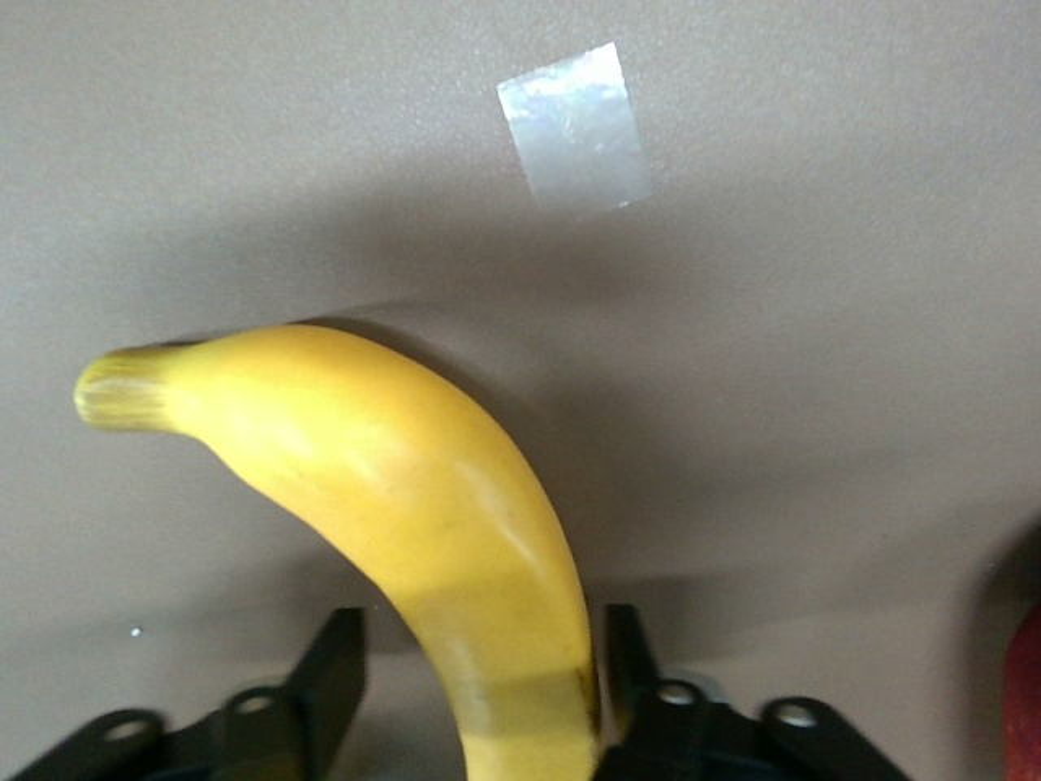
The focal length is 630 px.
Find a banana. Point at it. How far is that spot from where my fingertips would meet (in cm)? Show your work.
Where the fingertips would meet: pixel (486, 635), depth: about 16.4 cm
Banana: pixel (334, 423), depth: about 11.5 cm
Ahead = object depth - fingertip depth = 11.5 - 16.4 = -4.9 cm
Right of the fingertips: about -2.5 cm
Down from the fingertips: about -5.7 cm
Total distance = sqrt(ahead^2 + right^2 + down^2) = sqrt((-4.9)^2 + (-2.5)^2 + (-5.7)^2) = 7.9 cm
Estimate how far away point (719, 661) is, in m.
0.17
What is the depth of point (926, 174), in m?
0.13
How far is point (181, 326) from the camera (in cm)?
13.8
